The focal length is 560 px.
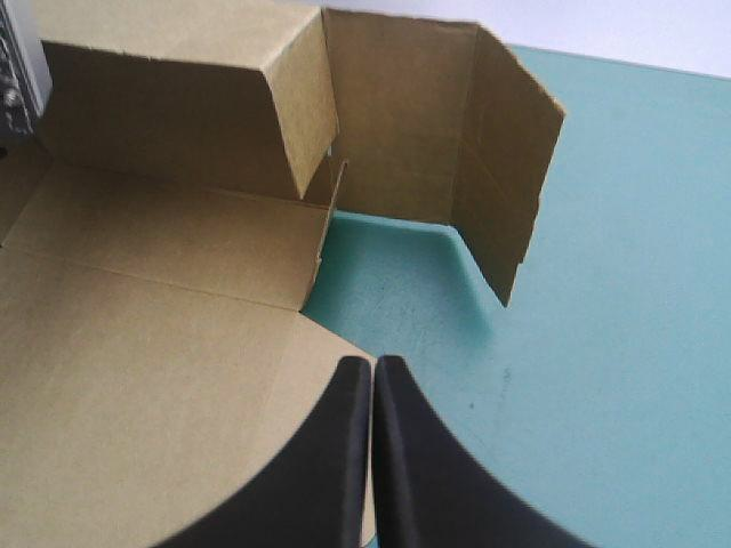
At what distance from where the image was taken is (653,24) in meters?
0.60

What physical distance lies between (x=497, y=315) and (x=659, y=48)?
0.35m

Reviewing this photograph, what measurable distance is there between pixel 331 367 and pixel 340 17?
0.822ft

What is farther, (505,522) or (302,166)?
(302,166)

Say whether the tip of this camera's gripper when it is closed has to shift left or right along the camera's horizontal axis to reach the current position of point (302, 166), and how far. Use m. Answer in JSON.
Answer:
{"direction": "left", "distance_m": 0.044}

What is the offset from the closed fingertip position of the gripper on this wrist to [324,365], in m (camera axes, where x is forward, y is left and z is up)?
(0.315, 0.032, -0.060)

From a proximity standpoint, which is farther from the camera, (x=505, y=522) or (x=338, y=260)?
(x=338, y=260)

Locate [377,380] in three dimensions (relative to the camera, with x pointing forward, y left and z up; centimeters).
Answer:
(10.5, -0.2, -2.5)

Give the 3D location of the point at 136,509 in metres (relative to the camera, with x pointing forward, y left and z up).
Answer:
(0.391, 0.156, -0.180)

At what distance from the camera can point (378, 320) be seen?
456 millimetres

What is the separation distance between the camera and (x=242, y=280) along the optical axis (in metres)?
0.47

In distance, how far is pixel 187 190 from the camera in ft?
1.70

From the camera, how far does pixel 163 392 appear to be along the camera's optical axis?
431mm

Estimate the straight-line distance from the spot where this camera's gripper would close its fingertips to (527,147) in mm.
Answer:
248

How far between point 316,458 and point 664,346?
43.8 cm

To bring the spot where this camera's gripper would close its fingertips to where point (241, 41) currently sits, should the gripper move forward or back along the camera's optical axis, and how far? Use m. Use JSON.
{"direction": "forward", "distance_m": 0.219}

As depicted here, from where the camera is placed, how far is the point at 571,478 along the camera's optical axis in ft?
1.30

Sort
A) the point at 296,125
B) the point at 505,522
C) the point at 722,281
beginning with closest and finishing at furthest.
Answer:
1. the point at 505,522
2. the point at 296,125
3. the point at 722,281

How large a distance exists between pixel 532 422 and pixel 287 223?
25.7cm

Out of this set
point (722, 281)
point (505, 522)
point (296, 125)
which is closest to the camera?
point (505, 522)

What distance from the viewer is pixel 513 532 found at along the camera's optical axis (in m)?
0.06

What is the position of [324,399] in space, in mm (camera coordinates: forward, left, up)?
(97, 7, -26)

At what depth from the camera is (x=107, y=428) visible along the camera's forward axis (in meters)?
0.42

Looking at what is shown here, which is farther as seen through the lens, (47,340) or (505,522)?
(47,340)

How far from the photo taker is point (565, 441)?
16.12 inches

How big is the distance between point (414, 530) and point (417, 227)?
1.442 feet

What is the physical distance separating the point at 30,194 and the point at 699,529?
592mm
